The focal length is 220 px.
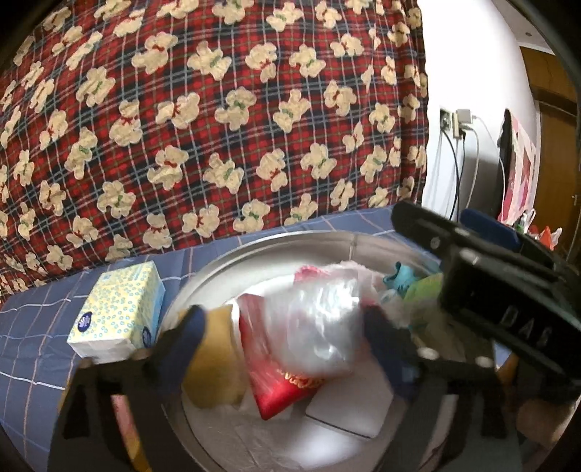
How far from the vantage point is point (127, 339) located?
5.83 inches

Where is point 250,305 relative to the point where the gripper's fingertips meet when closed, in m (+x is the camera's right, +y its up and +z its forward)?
(-0.022, -0.002, 0.008)

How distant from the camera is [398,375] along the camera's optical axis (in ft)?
0.206

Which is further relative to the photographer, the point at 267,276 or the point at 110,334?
the point at 267,276

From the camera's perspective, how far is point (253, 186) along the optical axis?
400 millimetres

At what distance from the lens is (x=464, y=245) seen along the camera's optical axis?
6.7cm

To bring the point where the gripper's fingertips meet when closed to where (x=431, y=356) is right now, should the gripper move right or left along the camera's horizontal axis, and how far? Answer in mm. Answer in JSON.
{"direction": "right", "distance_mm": 56}

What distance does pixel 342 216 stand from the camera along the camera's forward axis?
1.538ft

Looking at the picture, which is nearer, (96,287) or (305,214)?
(96,287)

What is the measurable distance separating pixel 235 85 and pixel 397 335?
1.285 ft

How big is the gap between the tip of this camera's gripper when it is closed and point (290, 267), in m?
0.146

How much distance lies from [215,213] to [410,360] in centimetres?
39.0

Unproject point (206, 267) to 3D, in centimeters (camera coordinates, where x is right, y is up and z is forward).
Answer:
(-7.5, -1.8, 20.4)

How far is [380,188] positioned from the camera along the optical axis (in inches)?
19.60

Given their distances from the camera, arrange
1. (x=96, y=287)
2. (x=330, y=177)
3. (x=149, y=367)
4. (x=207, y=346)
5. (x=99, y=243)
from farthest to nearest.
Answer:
(x=330, y=177)
(x=99, y=243)
(x=96, y=287)
(x=207, y=346)
(x=149, y=367)

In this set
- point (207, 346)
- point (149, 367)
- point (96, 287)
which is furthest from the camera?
point (96, 287)

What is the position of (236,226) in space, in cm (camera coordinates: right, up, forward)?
(-9.3, 4.4, 42.5)

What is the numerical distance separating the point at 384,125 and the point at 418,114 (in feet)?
0.362

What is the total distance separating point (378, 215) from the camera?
470 mm

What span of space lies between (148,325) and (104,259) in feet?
0.847

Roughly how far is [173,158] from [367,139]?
1.314 ft

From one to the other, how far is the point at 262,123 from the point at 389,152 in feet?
1.036

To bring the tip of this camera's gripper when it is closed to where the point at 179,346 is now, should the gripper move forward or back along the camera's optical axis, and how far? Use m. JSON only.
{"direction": "back", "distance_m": 0.053}

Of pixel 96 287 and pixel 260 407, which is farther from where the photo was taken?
pixel 96 287

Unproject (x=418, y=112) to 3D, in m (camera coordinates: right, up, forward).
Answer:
(0.329, 0.333, 0.395)

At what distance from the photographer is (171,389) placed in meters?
0.063

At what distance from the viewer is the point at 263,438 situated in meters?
0.114
